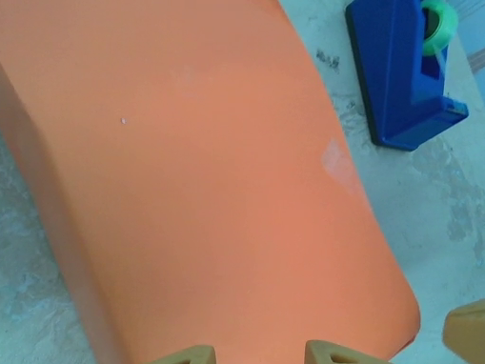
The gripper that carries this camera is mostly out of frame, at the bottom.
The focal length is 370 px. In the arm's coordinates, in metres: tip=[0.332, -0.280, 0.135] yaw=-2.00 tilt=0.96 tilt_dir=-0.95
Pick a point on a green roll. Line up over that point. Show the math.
Green roll: at (441, 24)
Spot straight below the gripper: (175, 355)
Error right in the picture ≈ 0.214 m
Error up in the picture ≈ 0.270 m
Picture right, in the arm's axes = (cos(yaw), sin(yaw)) = (cos(-2.00), sin(-2.00)) = (-0.416, -0.909)
Picture up, in the arm's axes = (-sin(yaw), cos(yaw)) = (0.909, -0.416)
Move = error right · picture right + error up · picture up = 0.214 · (-0.416, -0.909) + 0.270 · (0.909, -0.416) = (0.156, -0.307) m
New position = tip + move = (0.332, -0.280) + (0.156, -0.307) = (0.488, -0.587) m
Distance to move = √(0.156² + (-0.307)²) = 0.344 m
Lined up to begin with (within 0.02 m)? 0.344 ≥ 0.02, so no
